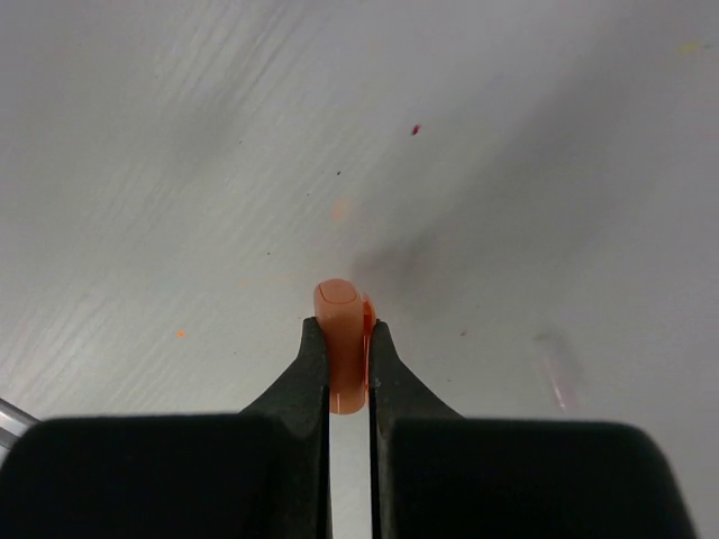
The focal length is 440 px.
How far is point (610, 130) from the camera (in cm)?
14.8
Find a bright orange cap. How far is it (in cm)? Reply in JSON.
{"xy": [345, 314], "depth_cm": 12.8}
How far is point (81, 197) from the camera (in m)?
0.159
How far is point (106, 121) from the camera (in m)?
0.150
